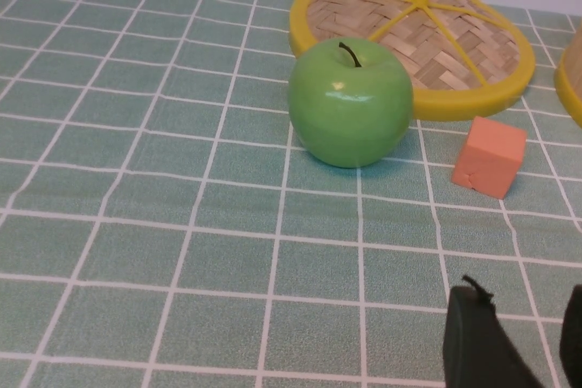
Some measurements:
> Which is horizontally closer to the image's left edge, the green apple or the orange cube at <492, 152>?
the green apple
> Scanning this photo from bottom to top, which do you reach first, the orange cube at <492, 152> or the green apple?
the orange cube
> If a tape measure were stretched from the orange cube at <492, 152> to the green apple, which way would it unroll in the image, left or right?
left
